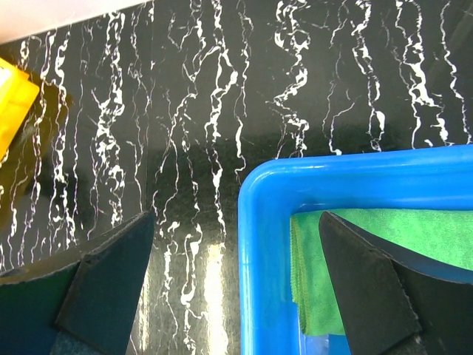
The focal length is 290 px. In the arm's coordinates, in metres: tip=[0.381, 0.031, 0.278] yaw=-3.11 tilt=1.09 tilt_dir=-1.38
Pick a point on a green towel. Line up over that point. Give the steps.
Green towel: pixel (439, 234)
Going straight down, the gripper lands at: (294, 230)
Error right in the picture ≈ 0.165 m
Error up in the picture ≈ -0.009 m
Picture right, in the arm's axes = (cos(yaw), sin(yaw)) = (cos(-3.11), sin(-3.11)) = (-1.000, -0.032)
Picture up, in the arm's axes = (-sin(yaw), cos(yaw)) = (0.032, -1.000)
Move = error right × picture right + error up × picture up = 0.165 × (-1.000, -0.032) + (-0.009) × (0.032, -1.000) = (-0.165, 0.004) m
New position = tip + move = (0.381, 0.031) + (-0.165, 0.004) = (0.216, 0.035) m
Length of the move = √((-0.165)² + 0.004²) = 0.165 m
Lined up before the move (within 0.02 m)? 0.165 ≥ 0.02, so no
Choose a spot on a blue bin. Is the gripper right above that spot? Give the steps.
Blue bin: pixel (432, 177)
Going straight down, the gripper lands at: (294, 230)
Error right in the picture ≈ 0.142 m
Error up in the picture ≈ 0.044 m
Picture right, in the arm's axes = (cos(yaw), sin(yaw)) = (cos(-3.11), sin(-3.11)) = (-1.000, -0.032)
Picture up, in the arm's axes = (-sin(yaw), cos(yaw)) = (0.032, -1.000)
Move = error right × picture right + error up × picture up = 0.142 × (-1.000, -0.032) + 0.044 × (0.032, -1.000) = (-0.141, -0.049) m
New position = tip + move = (0.381, 0.031) + (-0.141, -0.049) = (0.240, -0.018) m
Length of the move = √((-0.141)² + (-0.049)²) = 0.149 m
Lined up (within 0.02 m)? 0.149 ≥ 0.02, so no
